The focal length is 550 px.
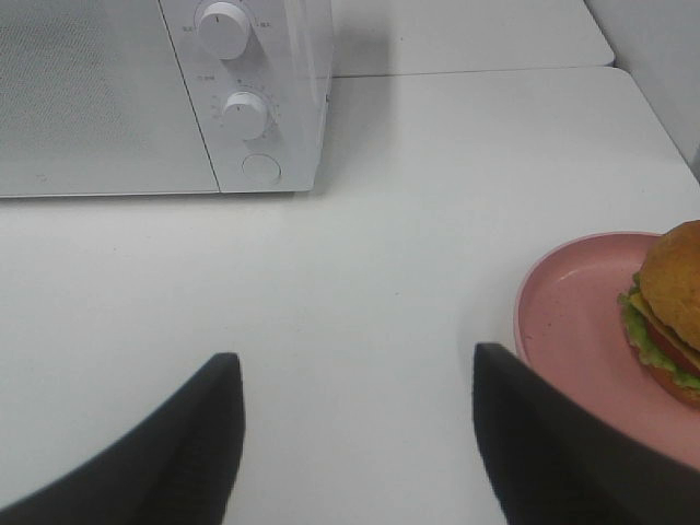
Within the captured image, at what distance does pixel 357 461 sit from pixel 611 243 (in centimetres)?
26.3

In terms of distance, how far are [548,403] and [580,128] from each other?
570 millimetres

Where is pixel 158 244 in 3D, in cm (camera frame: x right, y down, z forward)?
(-18.2, 0.1, 51.8)

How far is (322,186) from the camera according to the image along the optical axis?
22.07 inches

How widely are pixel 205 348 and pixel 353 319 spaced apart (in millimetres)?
120

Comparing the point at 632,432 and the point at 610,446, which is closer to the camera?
the point at 610,446

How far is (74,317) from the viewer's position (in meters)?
0.465

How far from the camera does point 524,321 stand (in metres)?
0.408

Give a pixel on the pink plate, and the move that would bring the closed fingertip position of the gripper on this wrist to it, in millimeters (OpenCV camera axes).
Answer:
(568, 318), offset (165, 26, 297)

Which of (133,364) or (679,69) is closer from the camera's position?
(133,364)

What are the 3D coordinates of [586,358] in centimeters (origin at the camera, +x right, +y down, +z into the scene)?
(17.0, 8.3, 39.7)

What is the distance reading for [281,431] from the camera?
1.252 feet

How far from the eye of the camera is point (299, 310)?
0.453m

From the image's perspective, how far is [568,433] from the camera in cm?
8.1

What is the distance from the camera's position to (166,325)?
45.2cm

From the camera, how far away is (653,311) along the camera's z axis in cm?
36.1

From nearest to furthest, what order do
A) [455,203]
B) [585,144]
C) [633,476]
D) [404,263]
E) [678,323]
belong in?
[633,476], [678,323], [404,263], [455,203], [585,144]

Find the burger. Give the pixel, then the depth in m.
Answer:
(669, 312), 0.341 m

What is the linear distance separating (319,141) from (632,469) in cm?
52.3
